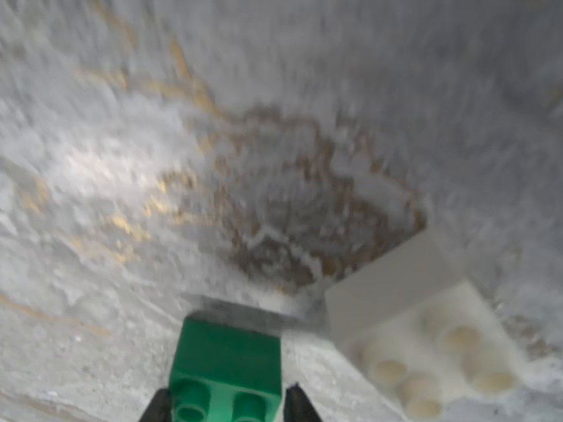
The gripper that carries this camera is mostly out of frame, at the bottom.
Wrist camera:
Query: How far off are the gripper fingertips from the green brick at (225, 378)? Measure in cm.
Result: 0.8 cm
